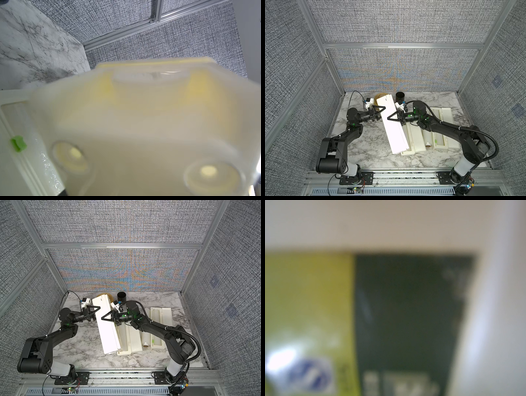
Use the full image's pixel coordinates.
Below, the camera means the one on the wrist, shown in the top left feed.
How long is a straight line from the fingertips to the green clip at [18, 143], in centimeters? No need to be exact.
20 centimeters.

